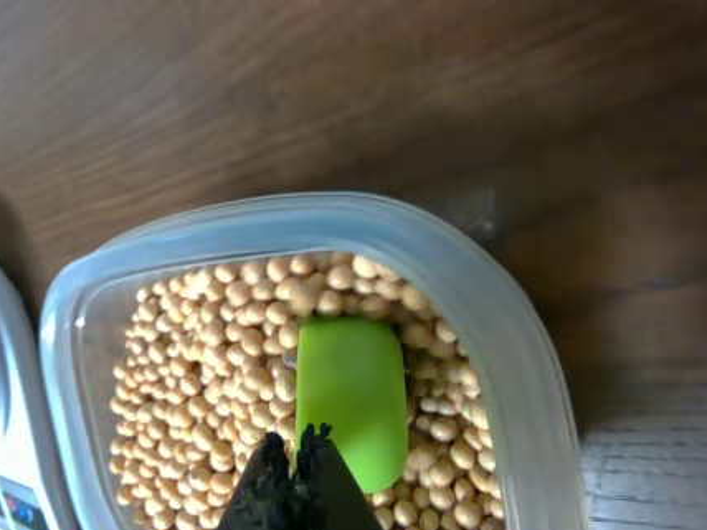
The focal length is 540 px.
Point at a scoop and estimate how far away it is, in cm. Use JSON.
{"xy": [352, 369], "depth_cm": 11.6}
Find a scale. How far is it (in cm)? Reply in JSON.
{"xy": [7, 463], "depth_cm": 36.0}
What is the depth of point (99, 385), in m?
0.189
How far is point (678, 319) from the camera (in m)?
0.128
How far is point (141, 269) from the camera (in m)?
0.152
